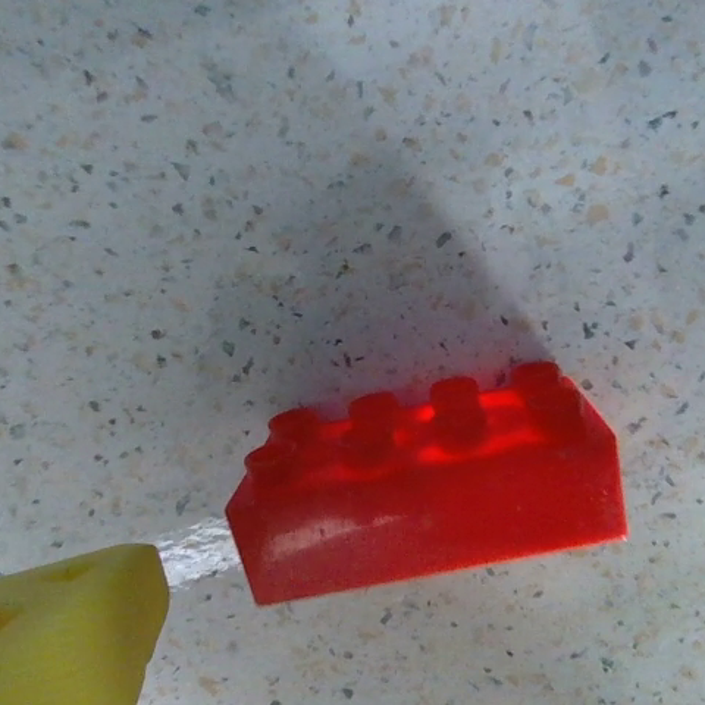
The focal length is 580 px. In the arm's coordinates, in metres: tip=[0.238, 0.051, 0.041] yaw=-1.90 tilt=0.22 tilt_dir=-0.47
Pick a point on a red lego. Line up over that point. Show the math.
Red lego: at (429, 486)
Spot straight below the gripper: (441, 563)
Offset right in the picture ≈ -0.002 m
Offset up in the picture ≈ 0.014 m
Picture right, in the arm's axes = (cos(yaw), sin(yaw)) = (cos(-1.90), sin(-1.90)) = (-0.323, -0.946)
Picture up, in the arm's axes = (-sin(yaw), cos(yaw)) = (0.946, -0.323)
Move = offset right * picture right + offset up * picture up = -0.002 * (-0.323, -0.946) + 0.014 * (0.946, -0.323) = (0.014, -0.003) m
Goal = tip + move = (0.238, 0.051) + (0.014, -0.003) = (0.252, 0.048) m
Distance to move = sqrt(0.014^2 + (-0.003)^2) = 0.014 m
Already lined up (within 0.02 m)? 0.014 < 0.02, so yes
